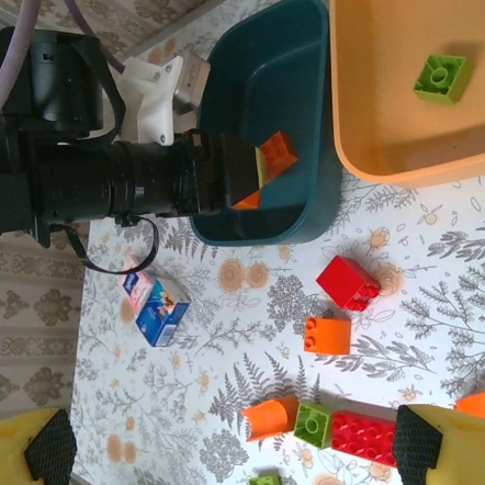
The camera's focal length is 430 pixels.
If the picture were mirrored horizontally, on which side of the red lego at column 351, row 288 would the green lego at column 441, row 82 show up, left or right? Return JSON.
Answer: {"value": "left"}
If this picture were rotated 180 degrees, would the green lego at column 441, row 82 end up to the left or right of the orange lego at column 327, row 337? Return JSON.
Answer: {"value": "left"}
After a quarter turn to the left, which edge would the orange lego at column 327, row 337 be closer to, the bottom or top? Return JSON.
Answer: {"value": "top"}
